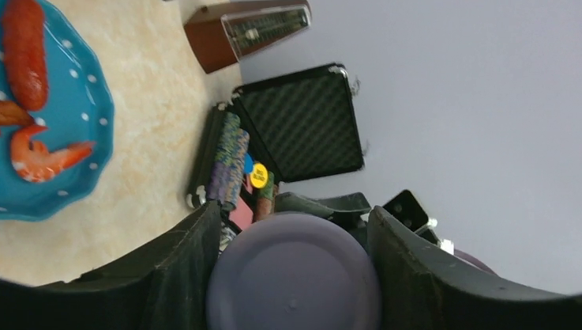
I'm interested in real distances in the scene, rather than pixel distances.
Point (434,112) and point (252,217): distance? Answer: 44.8 centimetres
Depth of point (420,13) from the viewer? Answer: 72.1 centimetres
quick check: point (104,224) or point (252,217) closer to cam? Answer: point (104,224)
Note to self: check how much farther point (434,112) is from the camera than point (52,143). Answer: 42.6 centimetres
